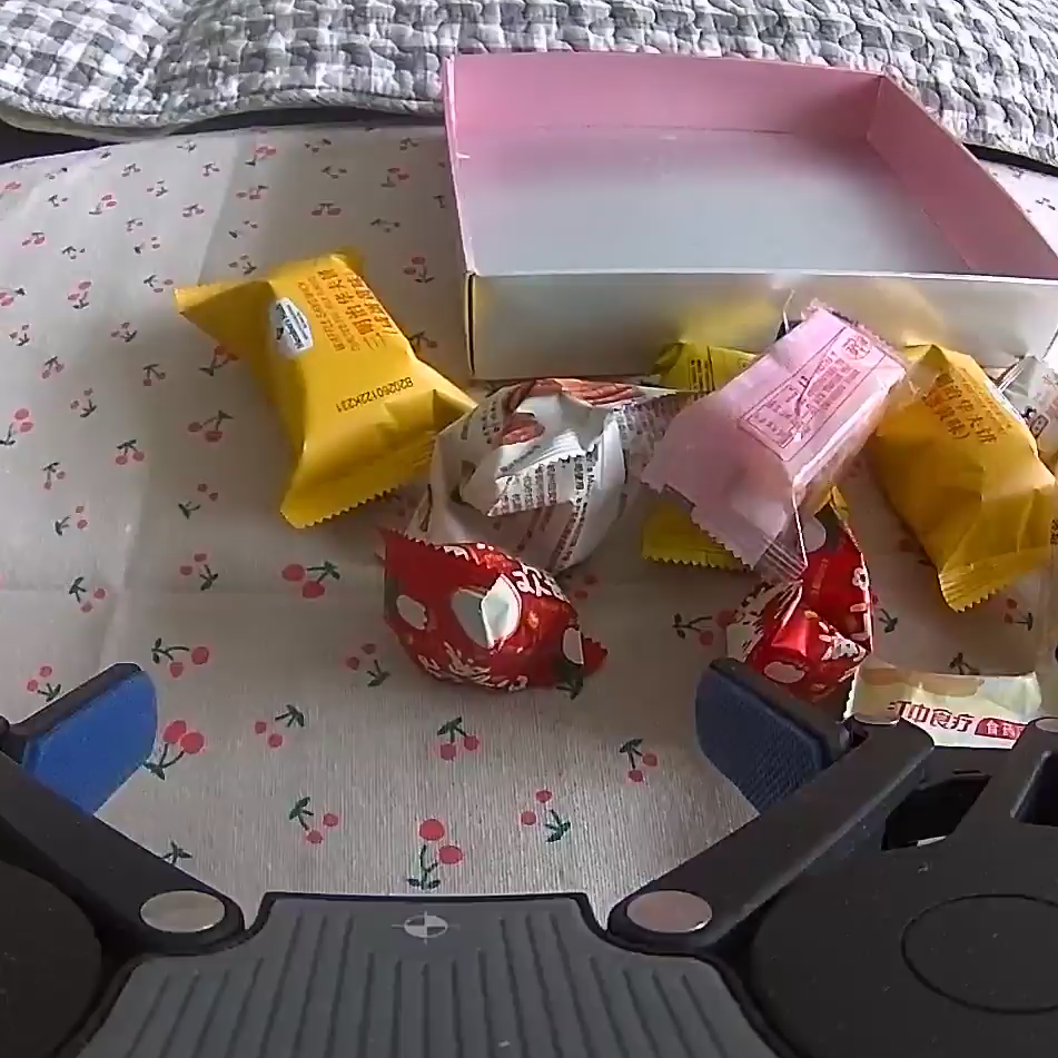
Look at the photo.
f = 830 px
Does the right half of the photo contain more or less of the pink wrapper near (751, 456) than the left half?

More

A gripper sweeps horizontally across the image from the right edge to the left edge. Which does it pass first, the red candy near (480, 616) or the pink wrapper near (751, 456)?

The pink wrapper

Scanning this photo from bottom to top, which of the pink wrapper near (751, 456) or the red candy near (480, 616) do you reach last?

The pink wrapper

